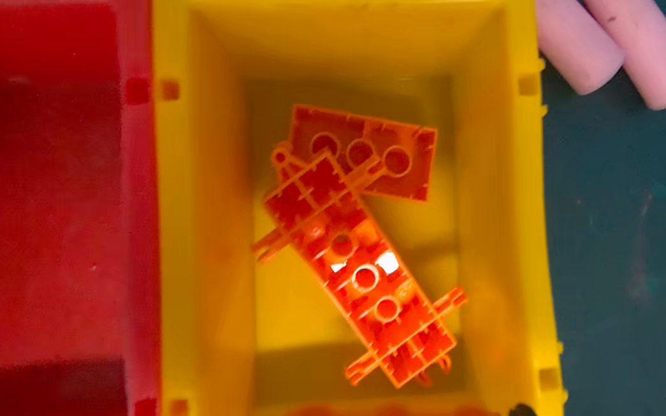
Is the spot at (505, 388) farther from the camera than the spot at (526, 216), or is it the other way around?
The spot at (505, 388).

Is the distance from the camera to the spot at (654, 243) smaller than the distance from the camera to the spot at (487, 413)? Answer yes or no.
No.

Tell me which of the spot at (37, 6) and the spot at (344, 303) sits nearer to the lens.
The spot at (37, 6).

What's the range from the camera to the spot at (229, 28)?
0.149 m.

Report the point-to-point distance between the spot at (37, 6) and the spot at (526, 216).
0.161 m.

